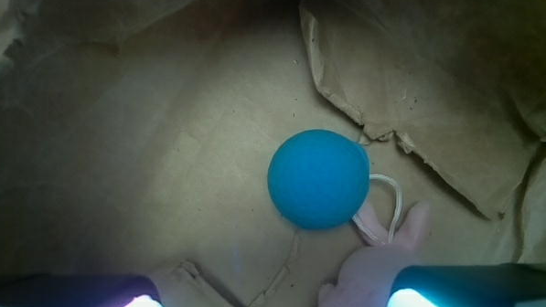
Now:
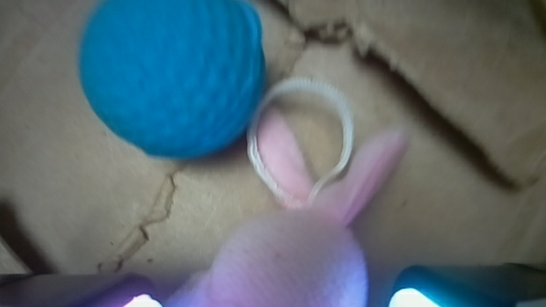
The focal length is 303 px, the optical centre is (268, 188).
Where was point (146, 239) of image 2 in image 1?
[289, 273]
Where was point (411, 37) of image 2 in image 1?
[429, 134]
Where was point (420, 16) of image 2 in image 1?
[433, 118]
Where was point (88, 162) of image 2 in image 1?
[246, 229]
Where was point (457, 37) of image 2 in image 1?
[456, 129]
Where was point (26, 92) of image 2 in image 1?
[196, 188]
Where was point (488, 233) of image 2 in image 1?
[477, 246]
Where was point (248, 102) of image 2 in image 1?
[361, 202]
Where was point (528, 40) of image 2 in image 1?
[499, 124]
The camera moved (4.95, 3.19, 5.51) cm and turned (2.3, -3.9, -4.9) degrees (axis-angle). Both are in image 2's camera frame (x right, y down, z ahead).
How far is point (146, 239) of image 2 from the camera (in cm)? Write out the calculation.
Same point in image 1: (289, 273)
Lens distortion: small
With the camera's turn undone = (289, 273) rotated by (-2.3, 3.9, 4.9) degrees = (302, 289)
Disparity in x = 302 - 146 = 156 px
Pixels from centre = 302 - 268 = 34 px
Depth = (focal length * move right - pixels from centre * move ahead) / disparity = (303 * 4.95 - 34 * 5.51) / 156 = (1499.85 - 187.34) / 156 = 1312.51 / 156 = 8.4 cm
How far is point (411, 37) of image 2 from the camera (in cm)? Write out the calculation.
Same point in image 1: (429, 134)
Lens distortion: too large to triangulate
Depth by eye ~ 8.8 cm
